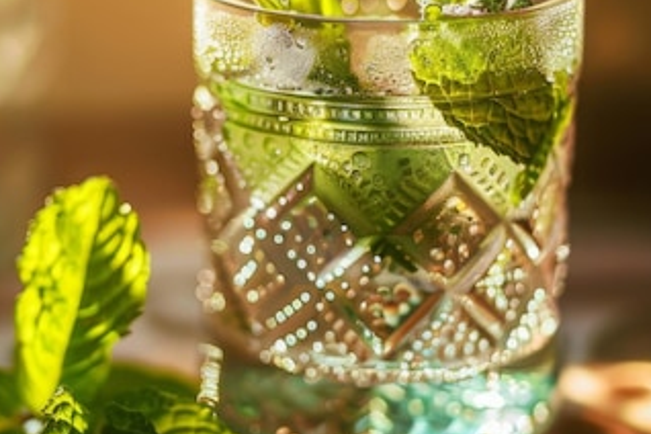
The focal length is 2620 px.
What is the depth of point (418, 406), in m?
0.497
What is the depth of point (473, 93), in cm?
47.4
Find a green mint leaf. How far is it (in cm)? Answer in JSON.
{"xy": [76, 291], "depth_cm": 49.0}
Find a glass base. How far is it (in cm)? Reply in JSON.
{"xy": [387, 418], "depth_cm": 49.5}
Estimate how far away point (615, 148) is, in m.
0.640
